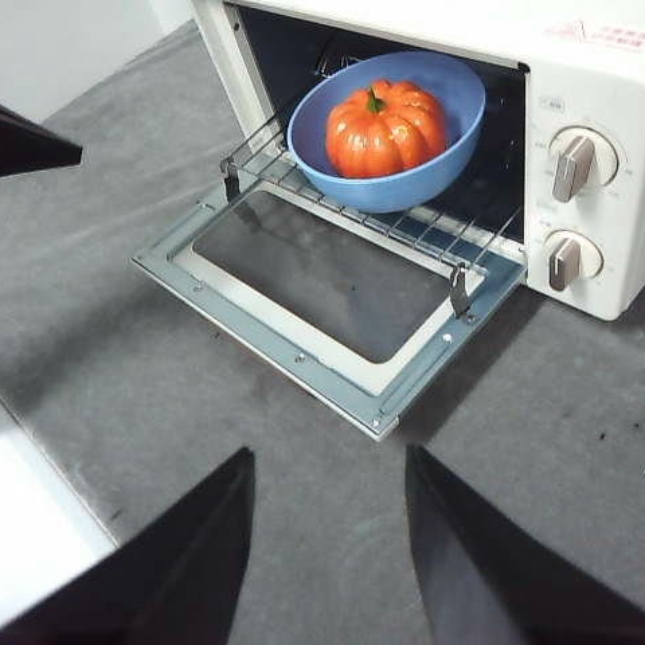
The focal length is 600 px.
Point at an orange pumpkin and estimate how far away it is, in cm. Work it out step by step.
Position in the image: (386, 128)
Endpoints: (327, 143), (443, 110)
Apparent size = √((443 - 327)² + (143 - 110)²) = 121 px
Real size ≈ 8.0 cm
Depth = focal length · real size / apparent size = 600 · 8.0 / 121 = 39.7 cm
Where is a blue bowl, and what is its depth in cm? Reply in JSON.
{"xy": [445, 77], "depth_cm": 41.6}
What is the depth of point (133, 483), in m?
0.439
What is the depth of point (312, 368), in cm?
41.2
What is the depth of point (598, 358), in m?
0.409
